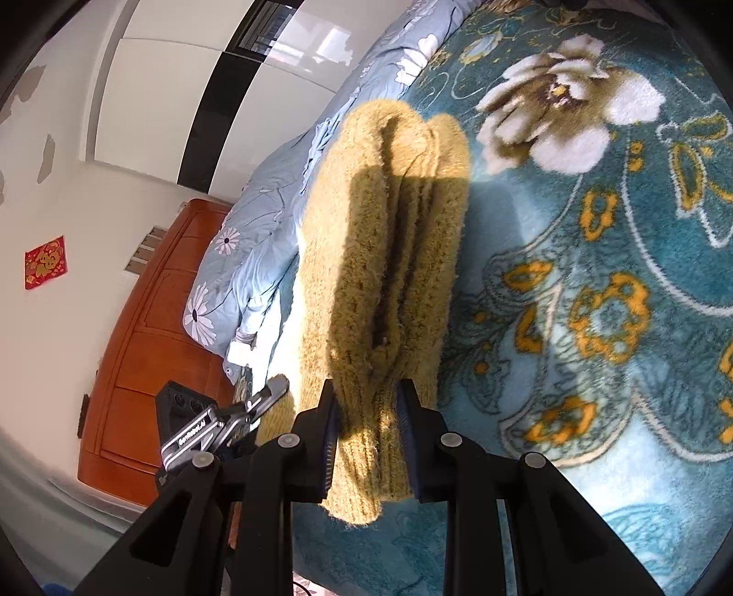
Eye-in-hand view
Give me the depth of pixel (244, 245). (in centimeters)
around 101.1 centimeters
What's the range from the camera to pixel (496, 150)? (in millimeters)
around 158 millimeters
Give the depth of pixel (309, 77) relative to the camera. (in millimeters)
around 1207 millimeters
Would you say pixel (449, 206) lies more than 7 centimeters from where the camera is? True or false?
true
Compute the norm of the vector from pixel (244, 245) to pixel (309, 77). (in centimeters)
around 117.7 centimeters
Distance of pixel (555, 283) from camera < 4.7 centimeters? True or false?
false
